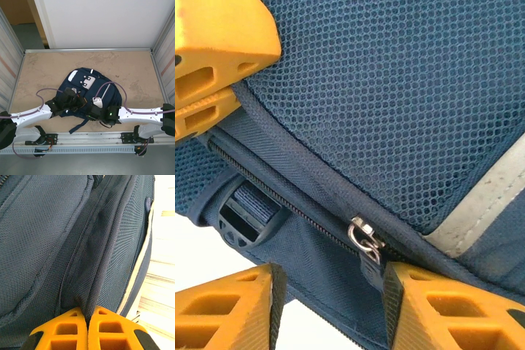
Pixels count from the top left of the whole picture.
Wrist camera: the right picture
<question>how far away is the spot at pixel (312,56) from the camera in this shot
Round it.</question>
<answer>About 3 inches from the camera.</answer>
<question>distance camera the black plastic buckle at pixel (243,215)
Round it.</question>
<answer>4 inches, roughly.</answer>
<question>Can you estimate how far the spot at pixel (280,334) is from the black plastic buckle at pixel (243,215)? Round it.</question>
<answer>I'd say 5 inches.</answer>
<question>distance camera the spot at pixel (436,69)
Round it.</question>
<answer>It's 3 inches away.</answer>
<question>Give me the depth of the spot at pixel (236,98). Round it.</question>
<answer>It's about 3 inches away.</answer>
